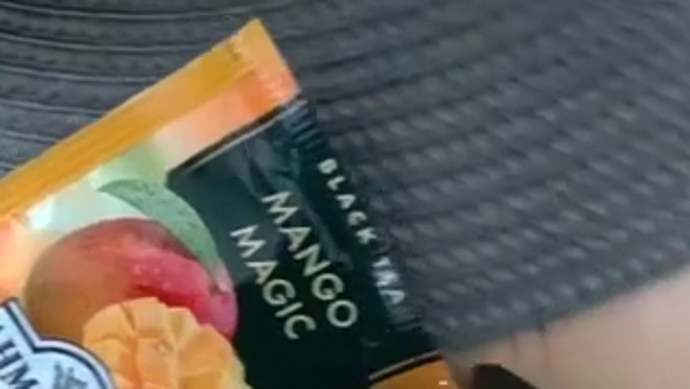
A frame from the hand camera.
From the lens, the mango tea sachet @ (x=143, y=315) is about 10.7 cm away.
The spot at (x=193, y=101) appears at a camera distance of 10.6 cm.
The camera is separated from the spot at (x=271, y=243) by 10.6 cm.
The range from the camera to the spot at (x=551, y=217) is 10.4 cm.
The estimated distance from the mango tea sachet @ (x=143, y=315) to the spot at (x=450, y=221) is 4.9 cm.
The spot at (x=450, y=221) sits 10.6 cm from the camera.
